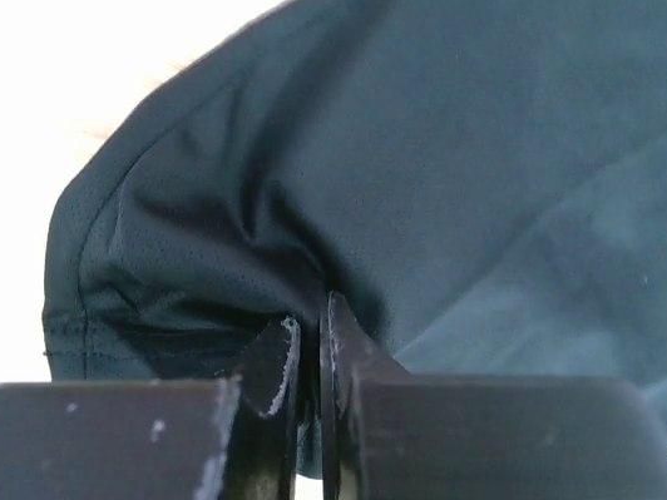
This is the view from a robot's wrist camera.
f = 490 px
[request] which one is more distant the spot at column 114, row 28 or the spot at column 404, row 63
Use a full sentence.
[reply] From the camera's viewpoint, the farther of the spot at column 114, row 28 and the spot at column 404, row 63 is the spot at column 404, row 63.
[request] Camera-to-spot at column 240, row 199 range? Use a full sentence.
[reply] The depth of the spot at column 240, row 199 is 13.0 centimetres.
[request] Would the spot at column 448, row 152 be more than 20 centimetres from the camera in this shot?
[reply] No.
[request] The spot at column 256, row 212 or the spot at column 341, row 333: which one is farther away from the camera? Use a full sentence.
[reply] As for the spot at column 256, row 212 and the spot at column 341, row 333, the farther away is the spot at column 256, row 212.
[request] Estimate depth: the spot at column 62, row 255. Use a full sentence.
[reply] The spot at column 62, row 255 appears at a camera distance of 12.1 centimetres.
